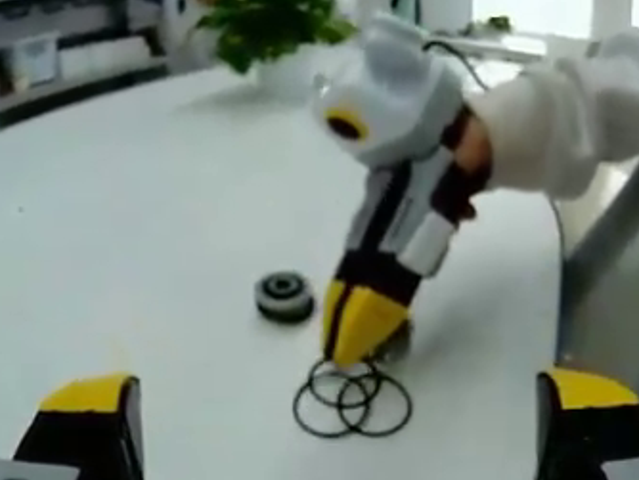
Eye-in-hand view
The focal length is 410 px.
Which one is more distant from the lens: the potted plant at (270, 16) or the spot at pixel (201, 473)?
The potted plant at (270, 16) is farther.
Can you tell how far the spot at pixel (94, 37) is from the camera?
About 226.2 cm.
Compute the norm of the vector from the spot at pixel (594, 12) to the spot at pixel (201, 473).
542.8 cm or so.
Say the depth of the spot at pixel (171, 169).
Estimated at 53.5 cm.
Is the spot at pixel (318, 79) further away from the camera than the spot at pixel (406, 94)? (yes/no)
yes
